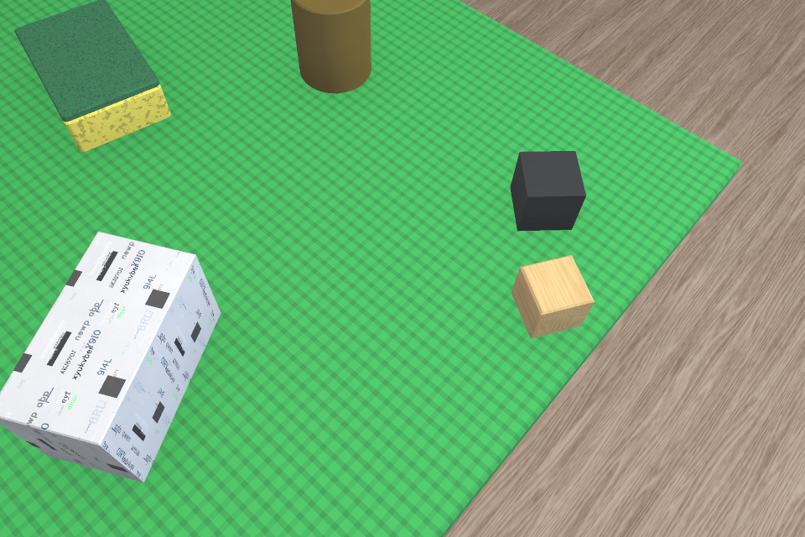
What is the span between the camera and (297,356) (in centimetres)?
43.1

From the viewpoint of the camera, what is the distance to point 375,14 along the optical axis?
24.06 inches

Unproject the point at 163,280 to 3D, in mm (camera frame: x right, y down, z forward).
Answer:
(-134, 7, 373)

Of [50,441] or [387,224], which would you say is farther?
[387,224]

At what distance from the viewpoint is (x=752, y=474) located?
3.812ft

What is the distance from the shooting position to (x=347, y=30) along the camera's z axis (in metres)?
0.505

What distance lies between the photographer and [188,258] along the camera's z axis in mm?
382

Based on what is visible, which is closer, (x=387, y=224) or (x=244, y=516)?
(x=244, y=516)

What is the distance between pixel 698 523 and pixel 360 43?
0.998 metres

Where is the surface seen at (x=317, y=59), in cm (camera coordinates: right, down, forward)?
(-6.7, -16.5, 52.8)

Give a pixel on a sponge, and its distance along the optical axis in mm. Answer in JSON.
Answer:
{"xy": [94, 74], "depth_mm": 505}

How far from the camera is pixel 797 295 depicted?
135.6 centimetres

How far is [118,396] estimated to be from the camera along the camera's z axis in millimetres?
337

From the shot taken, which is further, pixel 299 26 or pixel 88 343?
pixel 299 26

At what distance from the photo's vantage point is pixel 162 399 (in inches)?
15.12

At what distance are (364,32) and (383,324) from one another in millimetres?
235

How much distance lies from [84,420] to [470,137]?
346mm

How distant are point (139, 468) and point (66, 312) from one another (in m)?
0.096

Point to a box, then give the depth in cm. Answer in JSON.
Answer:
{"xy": [112, 357], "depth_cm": 34.8}
